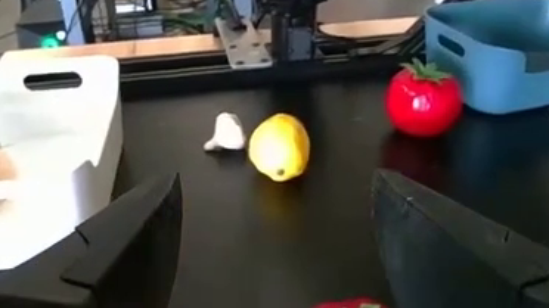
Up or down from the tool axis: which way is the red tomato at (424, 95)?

down

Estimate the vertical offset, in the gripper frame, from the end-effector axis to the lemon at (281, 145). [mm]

down: 106 mm

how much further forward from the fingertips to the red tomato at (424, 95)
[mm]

318 mm

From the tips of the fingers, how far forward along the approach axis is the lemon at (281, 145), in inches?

10 in

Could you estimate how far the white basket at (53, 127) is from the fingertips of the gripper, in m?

0.42 m

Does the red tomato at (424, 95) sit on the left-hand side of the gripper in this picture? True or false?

false

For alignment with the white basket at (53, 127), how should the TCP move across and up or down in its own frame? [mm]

left: 198 mm, then down: 124 mm

